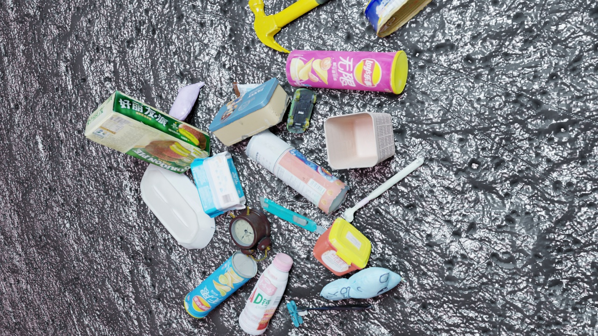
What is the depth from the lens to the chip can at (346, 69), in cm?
76.7
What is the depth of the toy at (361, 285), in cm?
80.3
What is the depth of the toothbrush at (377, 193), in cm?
79.4
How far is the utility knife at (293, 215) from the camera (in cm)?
90.1
